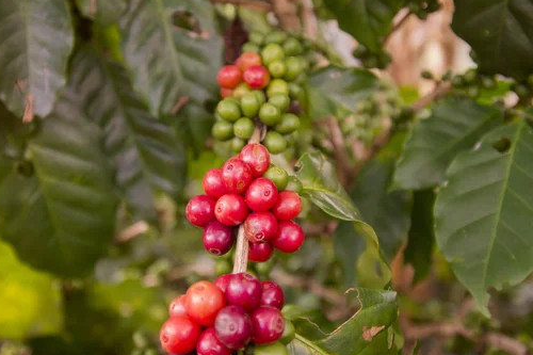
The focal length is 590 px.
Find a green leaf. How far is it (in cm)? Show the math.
Position in the image: (498, 209)
Edges: (472, 294), (526, 124)
Span in pixels = √((526 - 472)² + (294 - 124)²) = 178 px
True span ≈ 8.6 cm
Distance = focal length · true span / span in pixels = 590 · 8.6 / 178 = 28.5 cm
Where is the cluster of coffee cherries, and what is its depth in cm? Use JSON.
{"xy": [226, 335], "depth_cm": 20.9}
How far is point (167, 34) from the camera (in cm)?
34.3
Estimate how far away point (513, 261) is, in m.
0.274
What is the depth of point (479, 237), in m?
0.283
